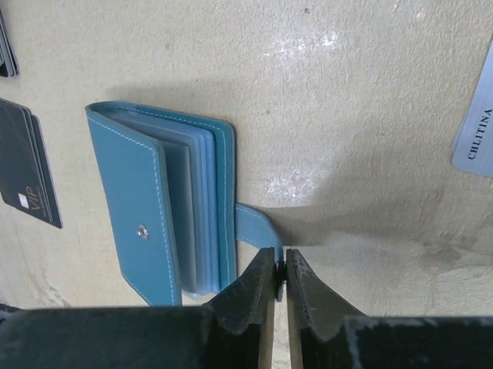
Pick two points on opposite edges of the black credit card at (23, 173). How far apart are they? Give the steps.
Physical size ≈ 8.8 cm
Edge pixels: (0, 99), (38, 218)
Size in the image = √((38 - 0)² + (218 - 99)²) = 125 px
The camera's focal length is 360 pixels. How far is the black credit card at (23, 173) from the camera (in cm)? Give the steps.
Depth = focal length · physical size / size in the image = 360 · 8.8 / 125 = 25.3 cm
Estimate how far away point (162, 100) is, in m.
0.174
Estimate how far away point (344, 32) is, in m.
0.128
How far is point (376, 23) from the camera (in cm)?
12.2
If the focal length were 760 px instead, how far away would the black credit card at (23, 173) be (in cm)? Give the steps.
Depth = focal length · physical size / size in the image = 760 · 8.8 / 125 = 53.5 cm
